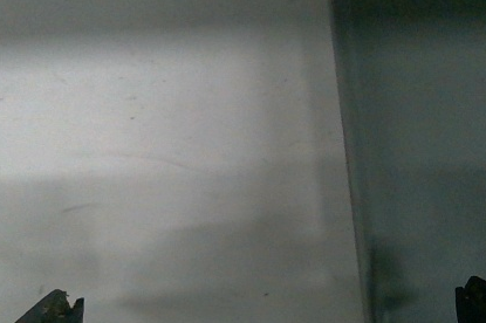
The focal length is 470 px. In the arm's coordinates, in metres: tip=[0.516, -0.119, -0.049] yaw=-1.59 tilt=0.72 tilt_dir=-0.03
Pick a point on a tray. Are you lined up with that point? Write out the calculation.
Tray: at (472, 138)
Going straight down, the gripper lands at: (261, 298)
Error right in the image ~ 0.054 m
Error up in the image ~ 0.038 m
Image right, in the arm's axes = (cos(yaw), sin(yaw)) = (cos(-1.59), sin(-1.59)) = (-0.019, -1.000)
Image up, in the arm's axes = (-sin(yaw), cos(yaw)) = (1.000, -0.019)
Move = error right * image right + error up * image up = 0.054 * (-0.019, -1.000) + 0.038 * (1.000, -0.019) = (0.037, -0.055) m
Goal = tip + move = (0.516, -0.119) + (0.037, -0.055) = (0.553, -0.174) m
Distance to move = sqrt(0.037**2 + (-0.055)**2) = 0.066 m
Lined up (within 0.02 m)? 0.066 >= 0.02, so no
